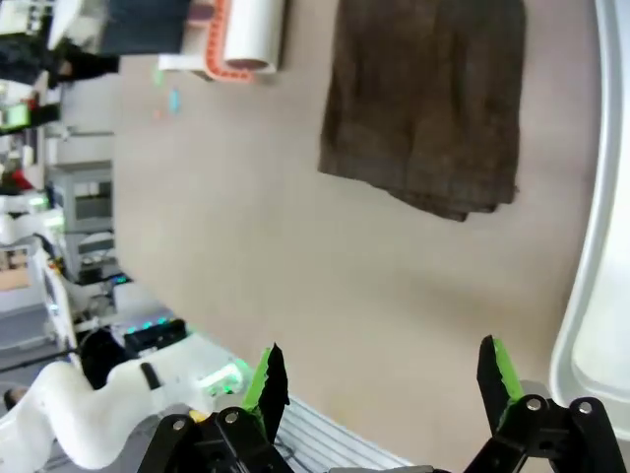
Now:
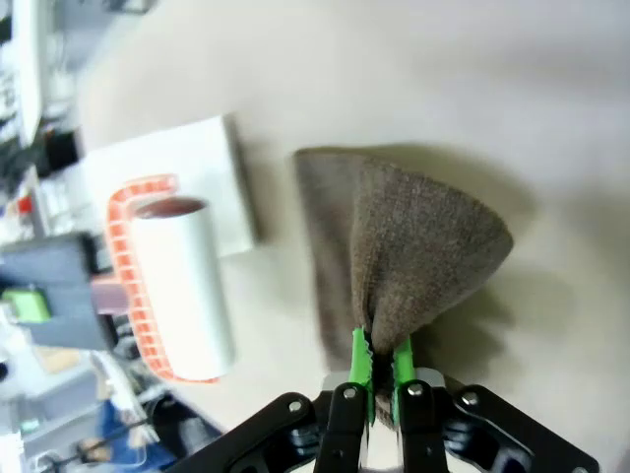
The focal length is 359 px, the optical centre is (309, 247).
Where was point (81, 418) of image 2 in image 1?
[15, 347]
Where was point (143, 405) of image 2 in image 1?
[77, 334]
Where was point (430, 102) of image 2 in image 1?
out of view
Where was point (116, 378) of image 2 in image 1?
[61, 300]
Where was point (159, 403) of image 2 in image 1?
[97, 337]
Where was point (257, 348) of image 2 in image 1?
[237, 175]
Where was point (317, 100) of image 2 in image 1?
out of view
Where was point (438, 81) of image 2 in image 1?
out of view
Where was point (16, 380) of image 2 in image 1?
out of view
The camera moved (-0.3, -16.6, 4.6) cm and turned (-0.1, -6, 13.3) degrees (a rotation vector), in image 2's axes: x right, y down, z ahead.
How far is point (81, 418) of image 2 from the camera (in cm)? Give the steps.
Same point in image 1: (15, 347)
Lens distortion: too large to triangulate
Estimated depth ≈ 358.5 cm
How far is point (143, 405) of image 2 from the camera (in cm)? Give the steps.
Same point in image 1: (77, 334)
Lens distortion: too large to triangulate
Estimated depth ≈ 184.8 cm
